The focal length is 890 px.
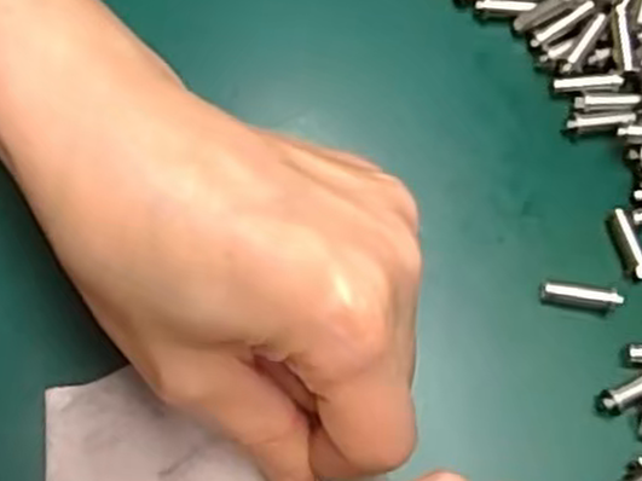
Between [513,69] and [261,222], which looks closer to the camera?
[261,222]

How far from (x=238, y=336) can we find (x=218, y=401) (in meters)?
0.025

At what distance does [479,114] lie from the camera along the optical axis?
0.281m

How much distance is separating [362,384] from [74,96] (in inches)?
3.37

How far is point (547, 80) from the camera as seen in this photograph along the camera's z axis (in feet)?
0.921

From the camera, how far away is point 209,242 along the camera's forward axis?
0.177m

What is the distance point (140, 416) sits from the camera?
0.766 ft

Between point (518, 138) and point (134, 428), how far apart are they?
0.143 m

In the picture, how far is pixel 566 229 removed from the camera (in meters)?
0.262

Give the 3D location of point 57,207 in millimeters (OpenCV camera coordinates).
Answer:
(-55, -7, 186)

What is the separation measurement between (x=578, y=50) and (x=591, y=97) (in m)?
0.015

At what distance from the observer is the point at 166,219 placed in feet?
0.586

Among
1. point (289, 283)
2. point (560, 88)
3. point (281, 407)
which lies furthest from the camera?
point (560, 88)

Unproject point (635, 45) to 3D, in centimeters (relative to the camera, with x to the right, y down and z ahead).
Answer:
(9.5, -5.9, 27.4)

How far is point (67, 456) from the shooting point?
0.744ft

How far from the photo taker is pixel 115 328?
19.1 centimetres

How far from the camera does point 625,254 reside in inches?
10.04

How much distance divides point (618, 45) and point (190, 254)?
165 millimetres

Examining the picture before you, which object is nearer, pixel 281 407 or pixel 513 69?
pixel 281 407

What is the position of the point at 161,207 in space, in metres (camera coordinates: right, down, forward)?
(-0.032, -0.007, 0.179)

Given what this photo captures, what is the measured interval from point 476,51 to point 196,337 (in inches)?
6.01

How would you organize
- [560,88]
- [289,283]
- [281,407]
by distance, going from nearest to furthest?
[289,283], [281,407], [560,88]

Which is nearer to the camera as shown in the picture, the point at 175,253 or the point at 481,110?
the point at 175,253
